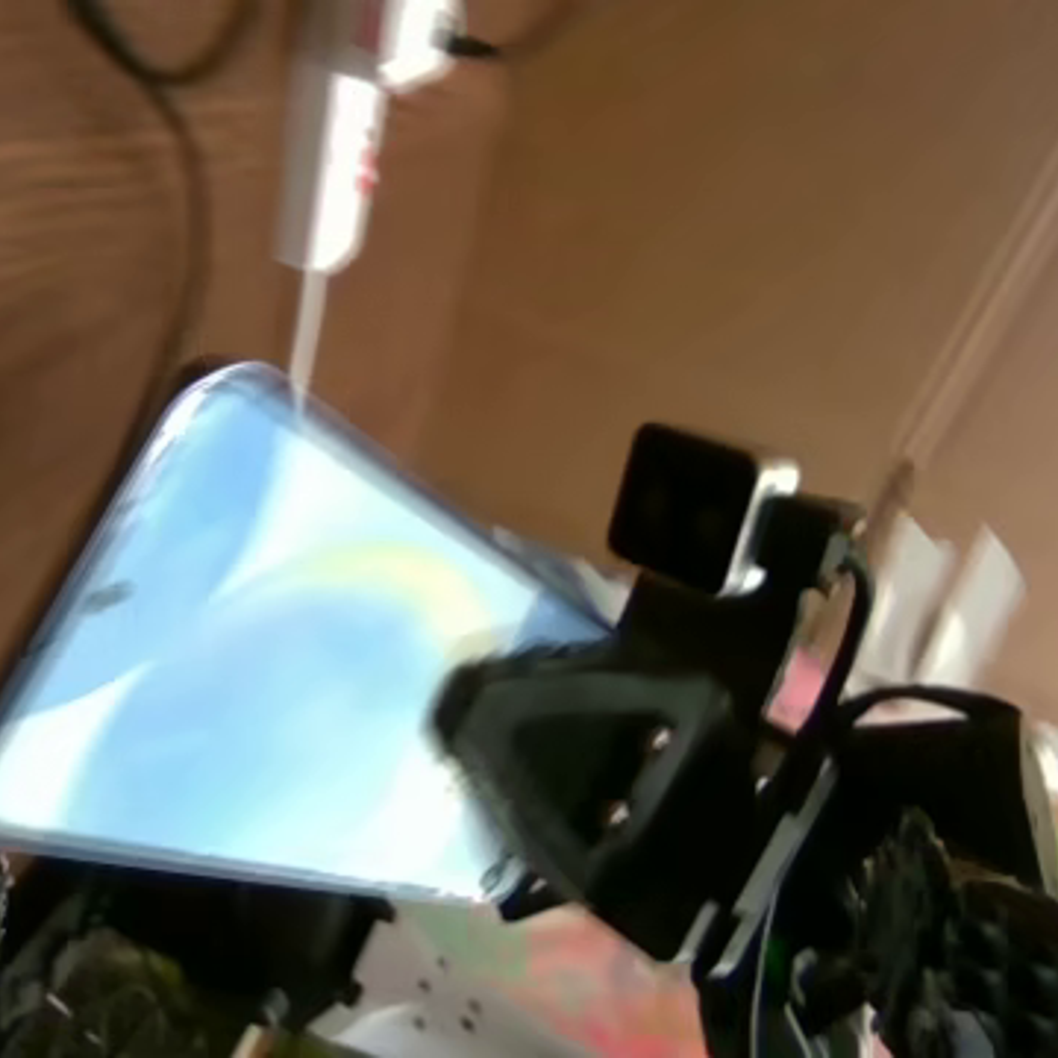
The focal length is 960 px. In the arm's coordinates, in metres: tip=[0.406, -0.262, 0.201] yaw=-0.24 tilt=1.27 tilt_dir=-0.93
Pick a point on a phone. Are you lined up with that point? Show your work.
Phone: at (218, 630)
Spot straight below the gripper: left of the picture
Error right in the picture ≈ 0.022 m
Error up in the picture ≈ -0.033 m
Picture right, in the arm's axes = (cos(yaw), sin(yaw)) = (cos(-0.24), sin(-0.24)) = (0.971, -0.238)
Picture up, in the arm's axes = (-sin(yaw), cos(yaw)) = (0.238, 0.971)
Move = error right × picture right + error up × picture up = 0.022 × (0.971, -0.238) + (-0.033) × (0.238, 0.971) = (0.014, -0.037) m
New position = tip + move = (0.406, -0.262) + (0.014, -0.037) = (0.420, -0.299) m
Length of the move = √(0.014² + (-0.037)²) = 0.040 m
Lined up (within 0.02 m)? 0.040 ≥ 0.02, so no
